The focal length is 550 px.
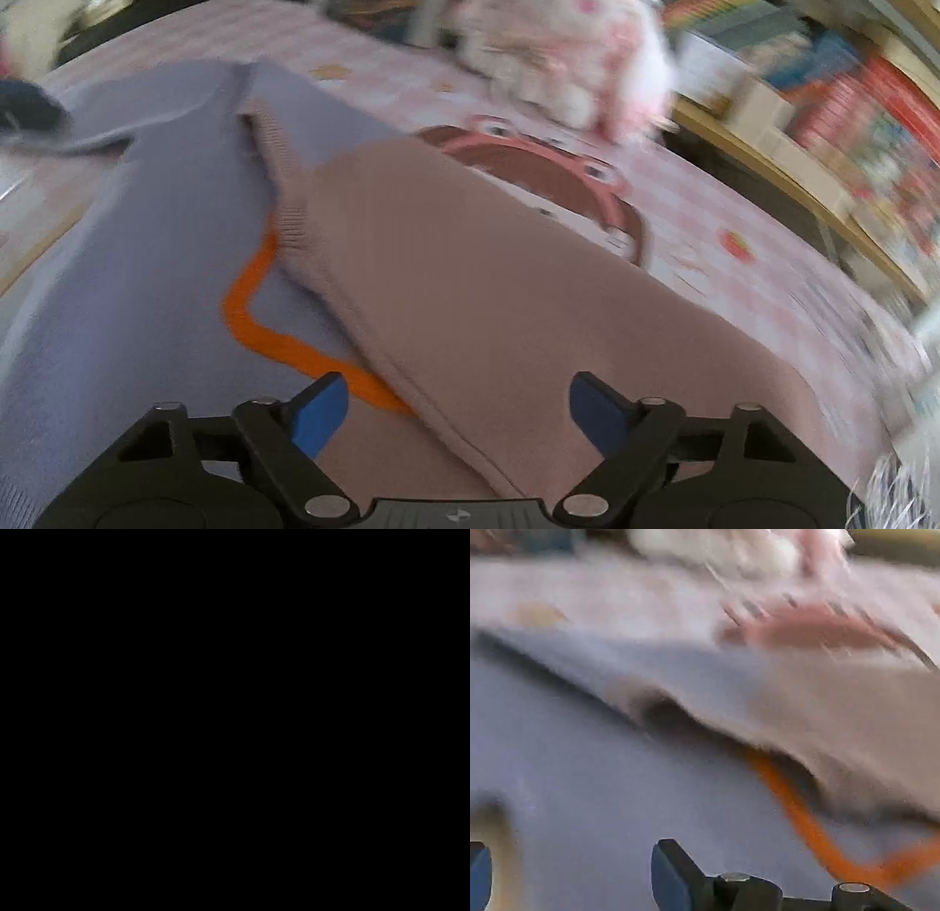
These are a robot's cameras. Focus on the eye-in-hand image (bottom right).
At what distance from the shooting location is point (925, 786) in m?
0.300

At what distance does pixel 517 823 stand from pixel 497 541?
31.4cm

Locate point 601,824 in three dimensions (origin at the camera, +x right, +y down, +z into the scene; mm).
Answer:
(-45, 47, 239)

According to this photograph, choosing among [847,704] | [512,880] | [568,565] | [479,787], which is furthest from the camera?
[568,565]

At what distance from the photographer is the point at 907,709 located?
353mm

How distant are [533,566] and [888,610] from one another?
1.093 feet

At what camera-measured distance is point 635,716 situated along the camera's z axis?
0.289 meters

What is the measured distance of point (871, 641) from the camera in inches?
17.41

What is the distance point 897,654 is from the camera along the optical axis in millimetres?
436

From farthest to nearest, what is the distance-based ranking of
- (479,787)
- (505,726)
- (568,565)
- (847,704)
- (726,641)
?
(568,565), (726,641), (847,704), (505,726), (479,787)

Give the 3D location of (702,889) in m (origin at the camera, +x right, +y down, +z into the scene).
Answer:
(0.000, 0.033, 0.103)

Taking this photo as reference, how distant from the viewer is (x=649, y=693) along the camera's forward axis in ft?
0.940

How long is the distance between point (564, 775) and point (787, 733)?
12.4cm

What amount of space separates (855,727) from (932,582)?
356 mm

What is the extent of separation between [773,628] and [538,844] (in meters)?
0.272

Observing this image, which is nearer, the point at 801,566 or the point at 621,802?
the point at 621,802

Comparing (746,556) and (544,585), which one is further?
(746,556)

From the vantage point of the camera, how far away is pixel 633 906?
0.210 m

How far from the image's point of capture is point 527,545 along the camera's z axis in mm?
445

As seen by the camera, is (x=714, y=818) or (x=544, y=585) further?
(x=544, y=585)

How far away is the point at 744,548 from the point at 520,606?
0.674 feet

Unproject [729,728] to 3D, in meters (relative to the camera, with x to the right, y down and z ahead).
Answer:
(0.012, 0.004, 0.282)

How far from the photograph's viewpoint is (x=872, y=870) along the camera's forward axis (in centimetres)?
24.7
